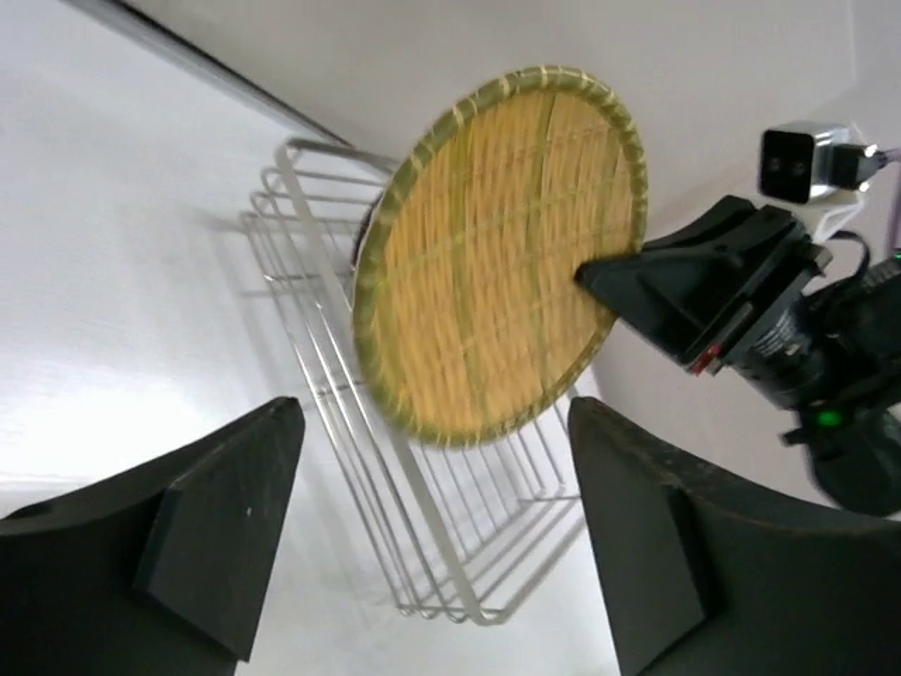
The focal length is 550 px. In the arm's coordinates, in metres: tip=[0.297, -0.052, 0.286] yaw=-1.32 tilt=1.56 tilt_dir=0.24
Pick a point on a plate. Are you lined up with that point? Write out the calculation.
Plate: at (493, 254)
Where the gripper would land if lowered vertically: (74, 591)
Gap right in the picture ≈ 0.049 m
Gap up in the picture ≈ 0.110 m
Picture right, in the arm's axes = (cos(yaw), sin(yaw)) = (cos(-1.32), sin(-1.32)) = (0.248, -0.969)
Picture up, in the arm's axes = (-sin(yaw), cos(yaw)) = (0.969, 0.248)
Move = gap right × picture right + gap up × picture up = 0.049 × (0.248, -0.969) + 0.110 × (0.969, 0.248) = (0.119, -0.020) m
Target = tip + move = (0.297, -0.052) + (0.119, -0.020) = (0.416, -0.072) m
Distance to move = √(0.119² + (-0.020)²) = 0.121 m
Lined up (within 0.02 m)? 0.121 ≥ 0.02, so no
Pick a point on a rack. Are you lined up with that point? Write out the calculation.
Rack: at (424, 549)
Where the gripper would land if lowered vertically: (74, 591)
Gap right in the picture ≈ 0.269 m
Gap up in the picture ≈ 0.089 m
Picture right, in the arm's axes = (cos(yaw), sin(yaw)) = (cos(-1.32), sin(-1.32)) = (0.248, -0.969)
Picture up, in the arm's axes = (-sin(yaw), cos(yaw)) = (0.969, 0.248)
Move = gap right × picture right + gap up × picture up = 0.269 × (0.248, -0.969) + 0.089 × (0.969, 0.248) = (0.153, -0.239) m
Target = tip + move = (0.297, -0.052) + (0.153, -0.239) = (0.450, -0.291) m
Distance to move = √(0.153² + (-0.239)²) = 0.284 m
Lined up (within 0.02 m)? 0.284 ≥ 0.02, so no
